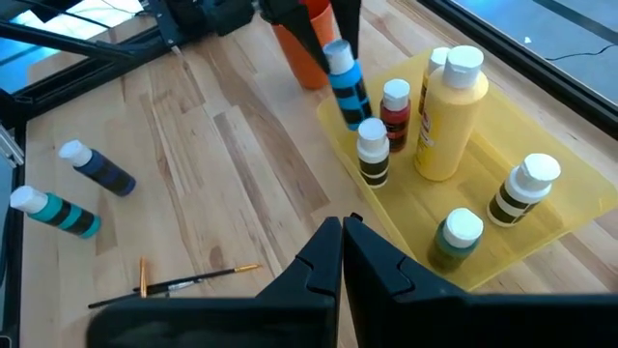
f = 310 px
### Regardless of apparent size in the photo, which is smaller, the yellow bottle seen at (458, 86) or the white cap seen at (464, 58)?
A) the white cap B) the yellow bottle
A) the white cap

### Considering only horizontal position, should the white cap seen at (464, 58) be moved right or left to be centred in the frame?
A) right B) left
B) left

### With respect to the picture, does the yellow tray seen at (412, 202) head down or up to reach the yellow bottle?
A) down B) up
B) up

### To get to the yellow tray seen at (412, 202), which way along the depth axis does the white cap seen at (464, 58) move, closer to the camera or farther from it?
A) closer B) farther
B) farther

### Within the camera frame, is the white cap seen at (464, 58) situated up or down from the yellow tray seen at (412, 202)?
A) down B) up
B) up

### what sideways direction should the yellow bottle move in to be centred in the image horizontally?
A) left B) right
A) left

